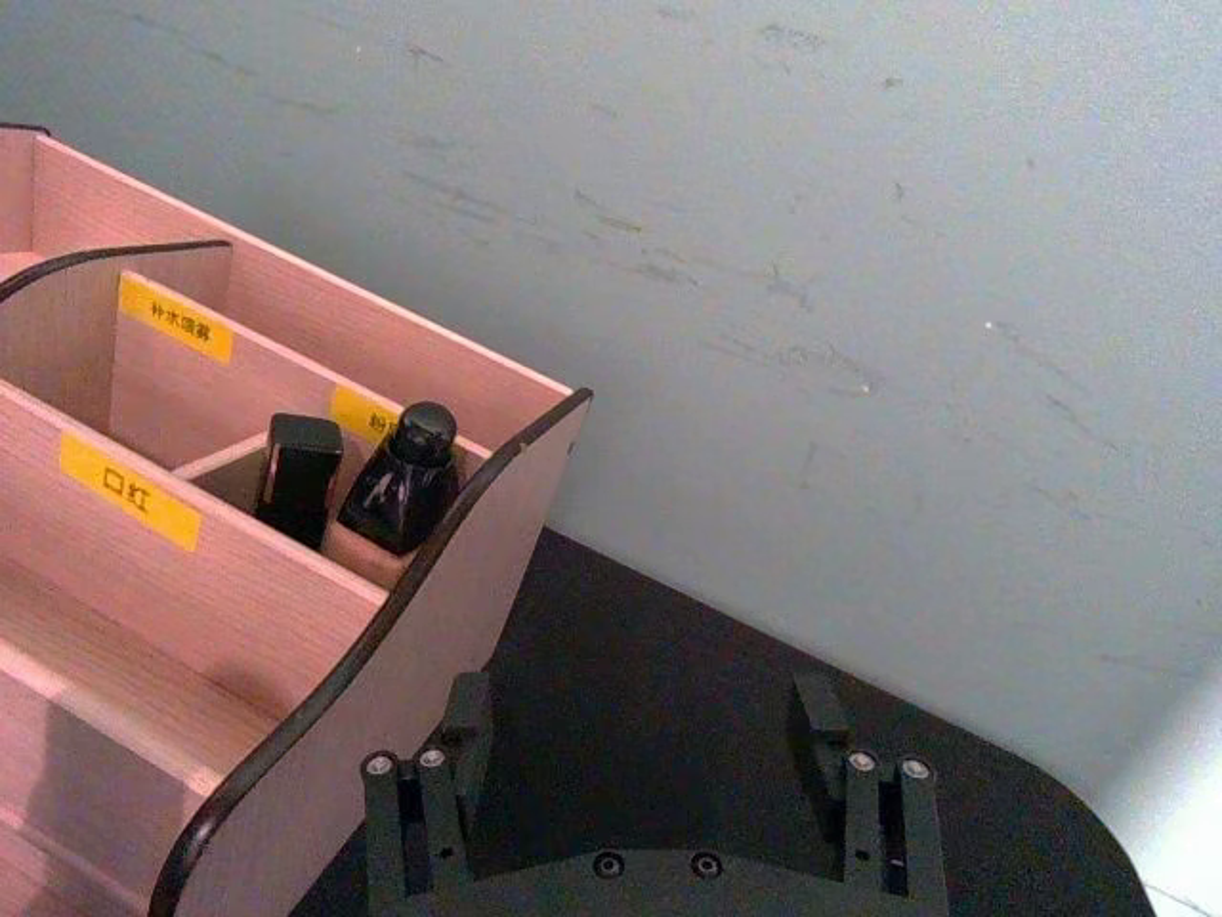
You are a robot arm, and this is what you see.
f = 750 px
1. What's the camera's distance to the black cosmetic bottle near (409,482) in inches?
That's 8.4 in.
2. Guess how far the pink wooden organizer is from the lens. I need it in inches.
It's 8.7 in away.
